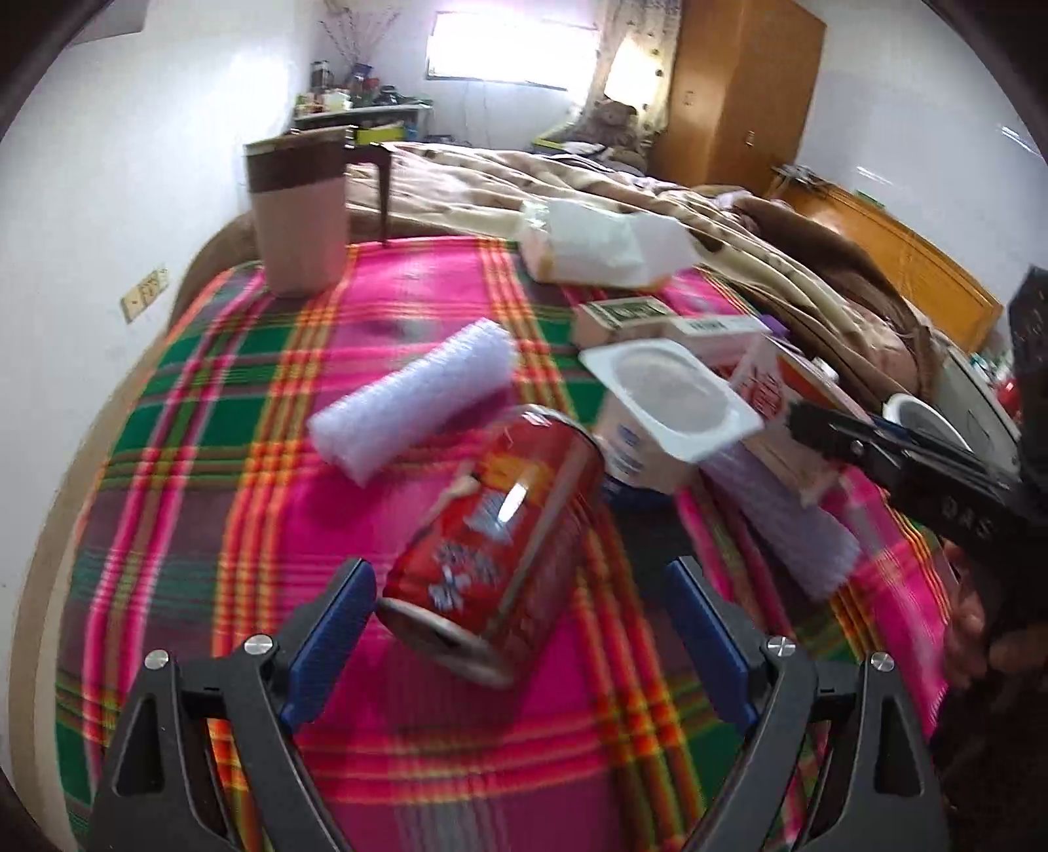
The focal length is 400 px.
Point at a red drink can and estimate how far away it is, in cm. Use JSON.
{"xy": [478, 590], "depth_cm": 9.8}
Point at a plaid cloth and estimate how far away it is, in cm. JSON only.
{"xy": [216, 522], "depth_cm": 13.8}
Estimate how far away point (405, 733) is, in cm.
10.4
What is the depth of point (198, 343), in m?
0.21
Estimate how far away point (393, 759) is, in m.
0.10
